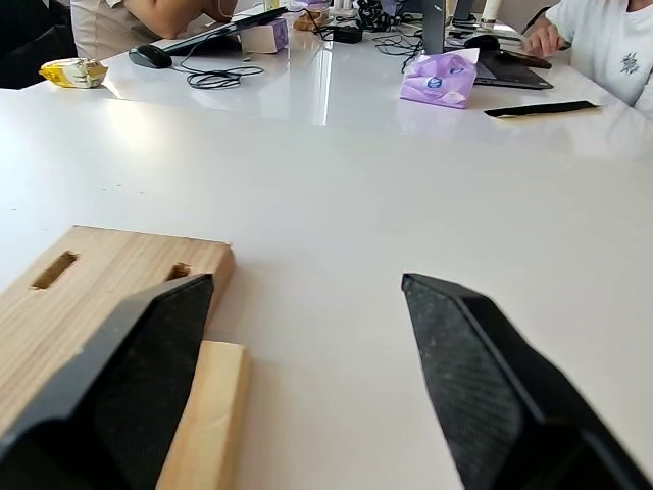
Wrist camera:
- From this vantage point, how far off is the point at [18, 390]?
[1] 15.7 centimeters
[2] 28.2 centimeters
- 1
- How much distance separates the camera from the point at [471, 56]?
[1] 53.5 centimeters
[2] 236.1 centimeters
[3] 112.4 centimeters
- 1
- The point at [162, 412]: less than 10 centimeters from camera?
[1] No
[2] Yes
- 2
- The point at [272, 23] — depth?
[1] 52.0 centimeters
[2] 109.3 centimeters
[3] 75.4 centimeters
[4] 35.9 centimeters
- 3
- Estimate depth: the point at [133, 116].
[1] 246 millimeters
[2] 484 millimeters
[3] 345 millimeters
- 2
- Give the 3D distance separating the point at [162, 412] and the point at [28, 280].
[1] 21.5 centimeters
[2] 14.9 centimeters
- 1
